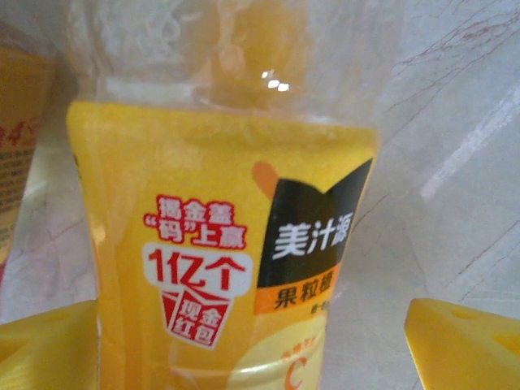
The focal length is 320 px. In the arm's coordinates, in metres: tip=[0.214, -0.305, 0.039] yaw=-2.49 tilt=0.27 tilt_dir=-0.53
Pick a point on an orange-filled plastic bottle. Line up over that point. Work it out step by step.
Orange-filled plastic bottle: pixel (224, 152)
Going straight down, the gripper lands at: (258, 316)
Gap right in the image ≈ -0.002 m
Gap up in the image ≈ 0.050 m
Image right, in the arm's axes = (cos(yaw), sin(yaw)) = (cos(-2.49), sin(-2.49)) = (-0.795, -0.606)
Image up, in the arm's axes = (-sin(yaw), cos(yaw)) = (0.606, -0.795)
Move = gap right * image right + gap up * image up = -0.002 * (-0.795, -0.606) + 0.050 * (0.606, -0.795) = (0.032, -0.039) m
Goal = tip + move = (0.214, -0.305) + (0.032, -0.039) = (0.246, -0.344) m
Length of the move = sqrt(0.032^2 + (-0.039)^2) = 0.050 m
Lined up before moving (within 0.02 m)? 0.050 >= 0.02, so no
